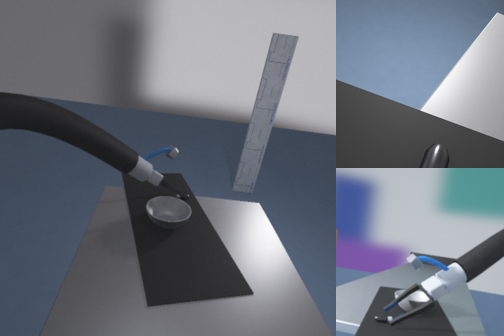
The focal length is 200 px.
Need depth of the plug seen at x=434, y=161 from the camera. 143mm
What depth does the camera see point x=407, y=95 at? 1123mm
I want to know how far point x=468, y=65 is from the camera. 246mm
